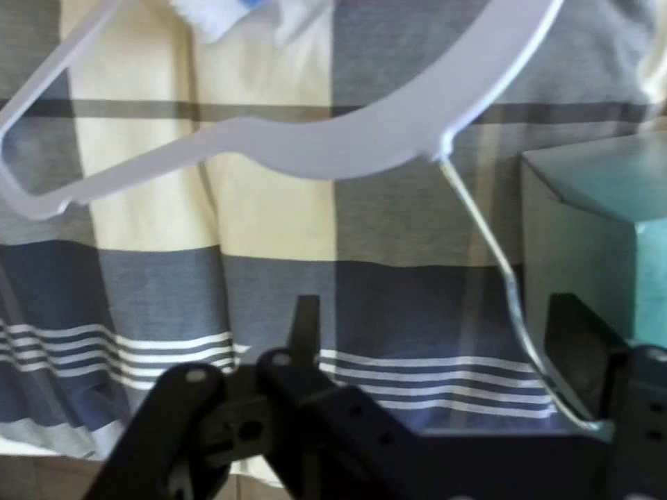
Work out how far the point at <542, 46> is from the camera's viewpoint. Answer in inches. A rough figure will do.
Approximately 9 in
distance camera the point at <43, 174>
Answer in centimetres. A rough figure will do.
Approximately 29 cm
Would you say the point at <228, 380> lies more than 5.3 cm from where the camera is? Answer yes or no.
Yes
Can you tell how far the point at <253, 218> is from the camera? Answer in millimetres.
Approximately 280 mm
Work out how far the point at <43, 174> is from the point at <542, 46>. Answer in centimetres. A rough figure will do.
Approximately 27 cm
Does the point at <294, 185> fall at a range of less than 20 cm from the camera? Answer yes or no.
No
